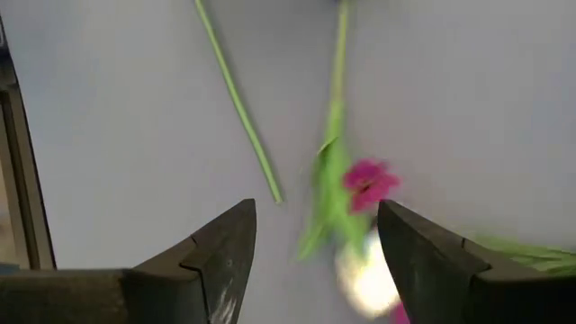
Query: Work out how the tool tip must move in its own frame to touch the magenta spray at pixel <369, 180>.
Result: 4.2 centimeters right; 2.6 centimeters down; 8.8 centimeters forward
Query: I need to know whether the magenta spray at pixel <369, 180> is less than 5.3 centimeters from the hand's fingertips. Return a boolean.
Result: false
